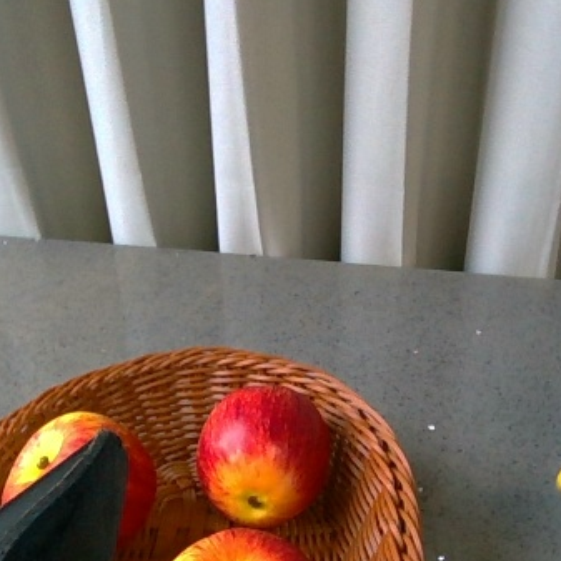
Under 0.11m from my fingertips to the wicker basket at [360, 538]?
no
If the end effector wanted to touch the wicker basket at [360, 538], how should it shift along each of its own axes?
0.008m right, 0.197m down, 0.157m forward
